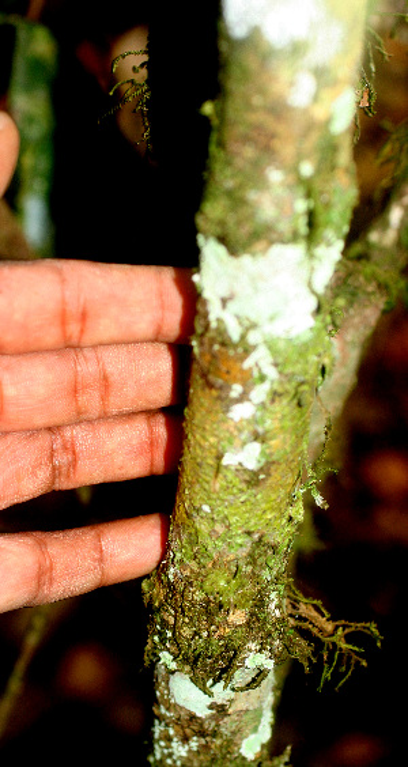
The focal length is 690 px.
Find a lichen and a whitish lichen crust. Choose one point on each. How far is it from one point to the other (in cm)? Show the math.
Lichen: at (263, 726), depth ≈ 17.9 cm
Whitish lichen crust: at (264, 290), depth ≈ 12.4 cm
Offset in the image plane ≈ 10.6 cm
Depth offset = 17.9 - 12.4 = 5.5 cm
Total distance = sqrt(offset in the image plane^2 + depth offset^2) = sqrt(10.6^2 + 5.5^2) = 11.9 cm
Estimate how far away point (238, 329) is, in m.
0.128
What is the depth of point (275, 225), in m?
0.119
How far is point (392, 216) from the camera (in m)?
0.218
